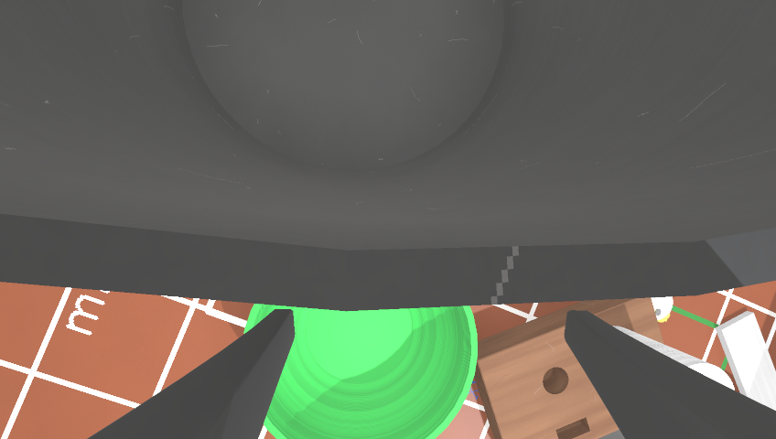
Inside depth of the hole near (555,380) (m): 0.015
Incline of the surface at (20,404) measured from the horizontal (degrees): 0
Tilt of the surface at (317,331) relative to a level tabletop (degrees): 0
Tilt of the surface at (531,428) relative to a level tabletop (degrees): 0
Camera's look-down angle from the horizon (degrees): 83
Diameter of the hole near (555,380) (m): 0.014
